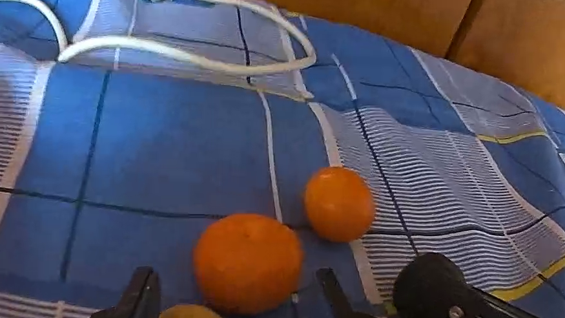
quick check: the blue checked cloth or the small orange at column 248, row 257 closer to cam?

the small orange

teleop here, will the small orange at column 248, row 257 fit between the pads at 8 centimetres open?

yes

